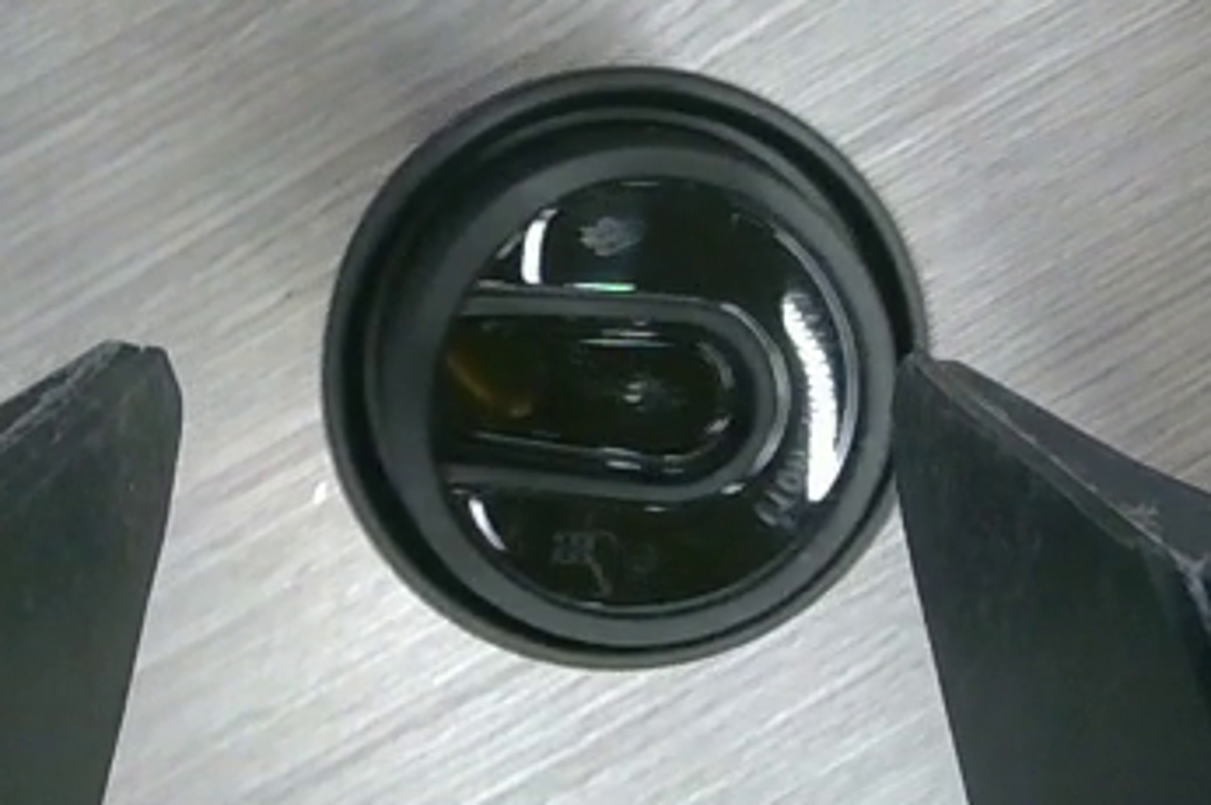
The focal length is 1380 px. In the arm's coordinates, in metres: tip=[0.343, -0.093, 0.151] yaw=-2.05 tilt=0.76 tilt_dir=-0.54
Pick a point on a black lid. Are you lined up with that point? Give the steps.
Black lid: pixel (624, 320)
Where the gripper would land if it went straight down: (519, 317)
Gap right in the picture ≈ 0.014 m
Gap up in the picture ≈ -0.001 m
Picture right, in the arm's axes = (cos(yaw), sin(yaw)) = (cos(-2.05), sin(-2.05)) = (-0.461, -0.887)
Picture up, in the arm's axes = (-sin(yaw), cos(yaw)) = (0.887, -0.461)
Move = gap right × picture right + gap up × picture up = 0.014 × (-0.461, -0.887) + (-0.001) × (0.887, -0.461) = (-0.007, -0.012) m
Goal = tip + move = (0.343, -0.093) + (-0.007, -0.012) = (0.336, -0.105) m
Distance to move = √((-0.007)² + (-0.012)²) = 0.014 m
Lined up (within 0.02 m)? 0.014 < 0.02, so yes
